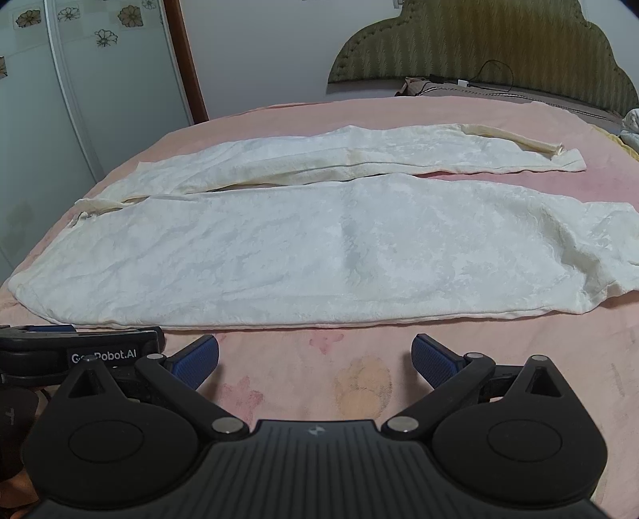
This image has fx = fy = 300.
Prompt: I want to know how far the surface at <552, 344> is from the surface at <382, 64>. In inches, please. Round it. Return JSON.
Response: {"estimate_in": 54}

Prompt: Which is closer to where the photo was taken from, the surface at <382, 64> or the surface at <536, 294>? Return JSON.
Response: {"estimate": "surface at <536, 294>"}

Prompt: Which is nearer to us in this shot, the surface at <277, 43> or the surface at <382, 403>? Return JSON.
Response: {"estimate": "surface at <382, 403>"}

